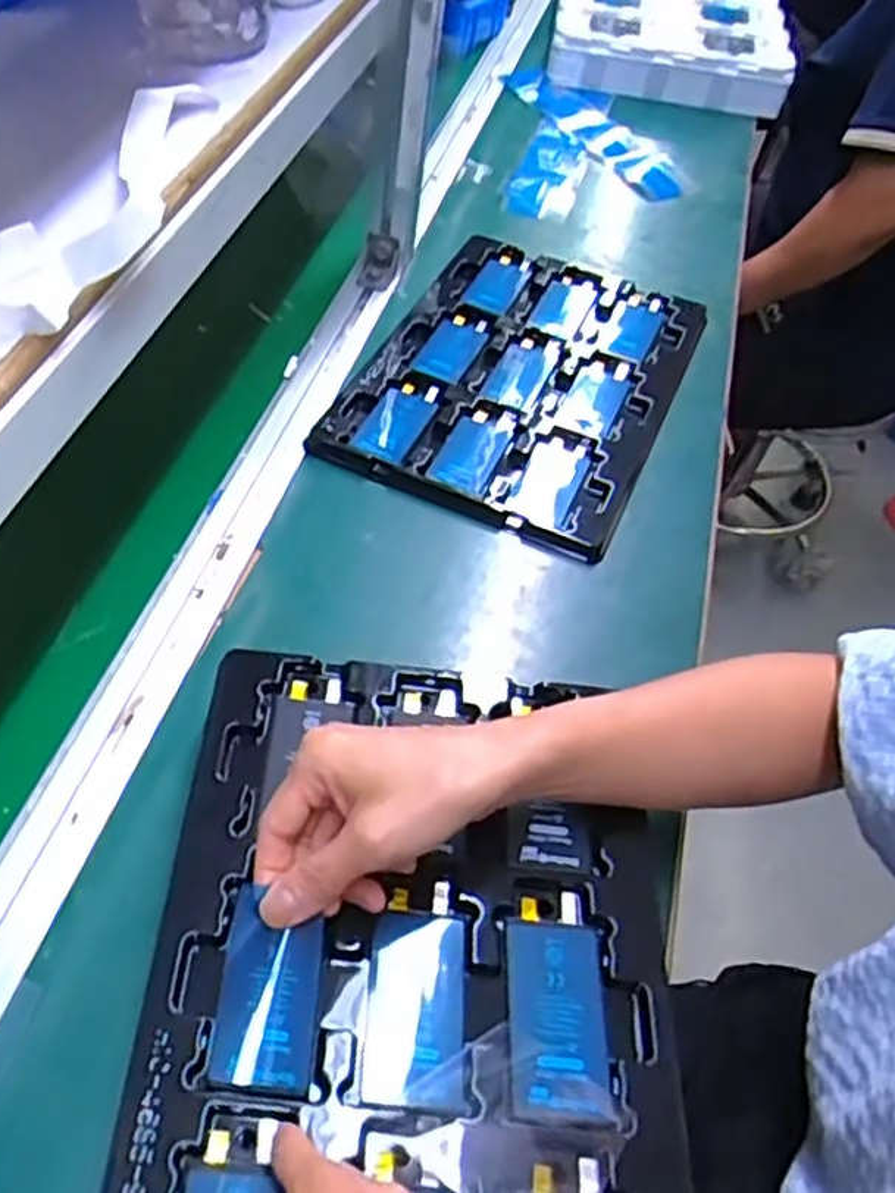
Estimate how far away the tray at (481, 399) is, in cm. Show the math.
Endpoints: (346, 384), (632, 493)
True size ≈ 25.1 cm
Size in pixels = √((632 - 346)² + (493 - 384)²) = 306 px
Focal length ≈ 910 px
Depth = focal length × true size / size in pixels = 910 × 25.1 / 306 = 74.6 cm
